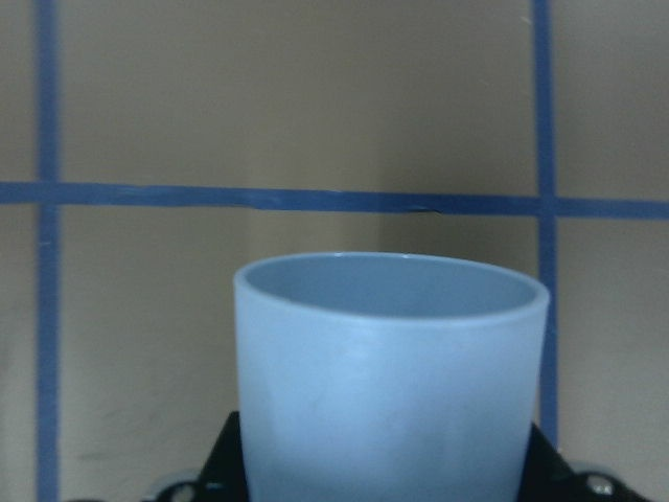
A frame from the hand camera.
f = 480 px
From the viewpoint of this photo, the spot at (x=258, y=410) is 11.9 centimetres away.
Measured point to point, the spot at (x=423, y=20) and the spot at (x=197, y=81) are 11.6 centimetres apart.
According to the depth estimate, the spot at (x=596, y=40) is 25.2 centimetres from the camera.
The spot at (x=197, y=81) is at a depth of 22.8 centimetres.
